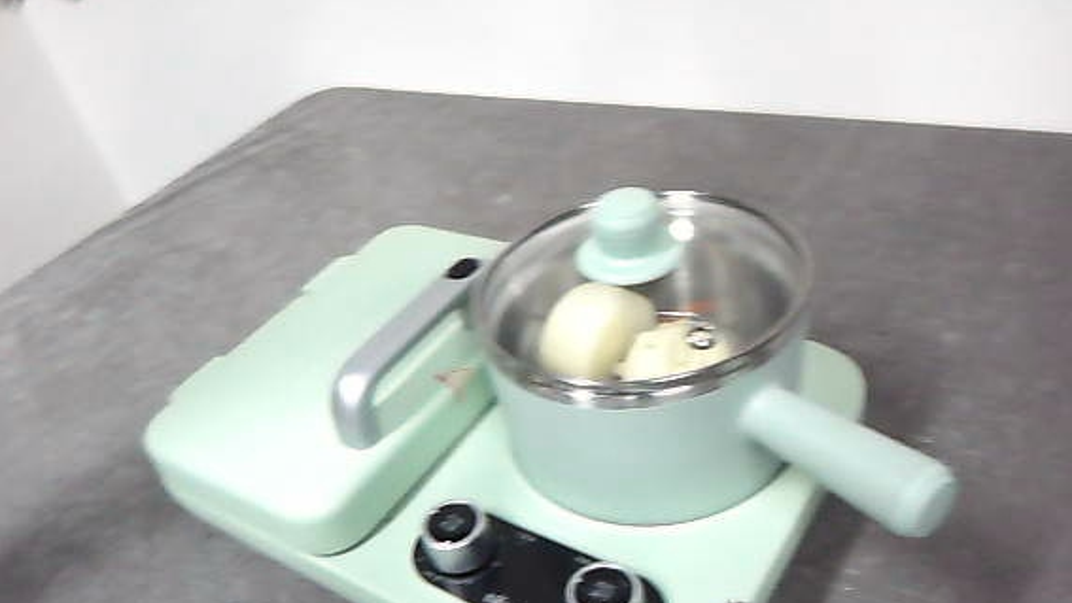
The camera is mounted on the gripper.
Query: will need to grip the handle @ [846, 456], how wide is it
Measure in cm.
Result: approximately 2.9 cm
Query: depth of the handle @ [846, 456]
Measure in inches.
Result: approximately 13.5 in
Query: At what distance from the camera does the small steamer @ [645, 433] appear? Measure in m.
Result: approximately 0.370 m
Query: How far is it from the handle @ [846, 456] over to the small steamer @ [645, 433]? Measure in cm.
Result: approximately 8.0 cm
